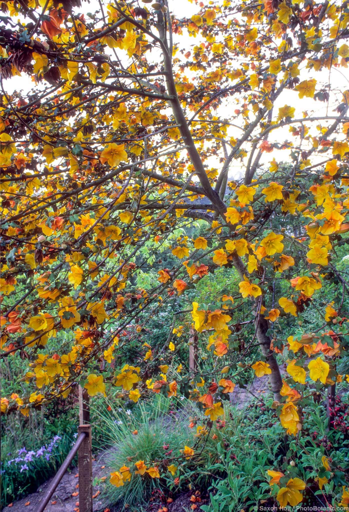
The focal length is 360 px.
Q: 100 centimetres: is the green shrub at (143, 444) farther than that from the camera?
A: yes
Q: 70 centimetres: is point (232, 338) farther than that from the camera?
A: yes
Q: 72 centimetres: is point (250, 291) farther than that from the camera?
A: yes
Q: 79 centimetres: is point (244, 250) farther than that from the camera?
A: yes
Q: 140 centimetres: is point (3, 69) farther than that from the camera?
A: no
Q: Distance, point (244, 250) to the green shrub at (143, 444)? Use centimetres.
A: ~158.5 centimetres
